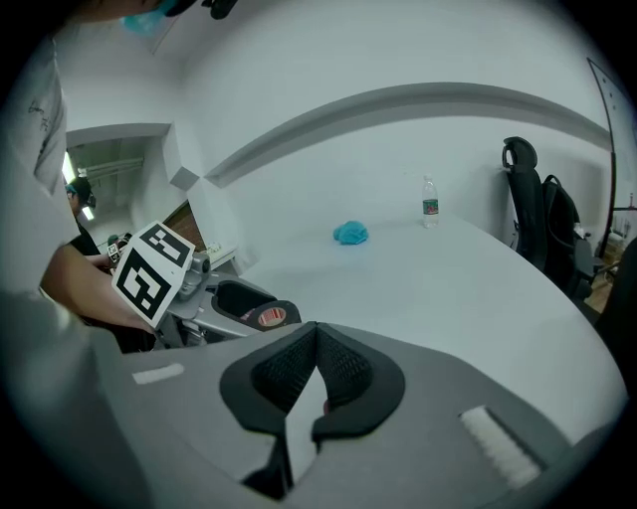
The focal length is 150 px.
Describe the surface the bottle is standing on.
A smooth white tabletop.

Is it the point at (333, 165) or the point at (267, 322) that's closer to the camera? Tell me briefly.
It looks like the point at (267, 322) is nearer.

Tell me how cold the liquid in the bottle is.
I can't tell the temperature of the bottle's contents from a photo.

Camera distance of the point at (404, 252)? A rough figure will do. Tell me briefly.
Approximately 445 millimetres.

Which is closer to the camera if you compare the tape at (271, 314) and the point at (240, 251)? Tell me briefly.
Pretty sure it's the tape at (271, 314).

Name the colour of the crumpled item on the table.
Bright blue.

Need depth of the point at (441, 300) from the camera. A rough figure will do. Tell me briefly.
Depth: 235 millimetres.

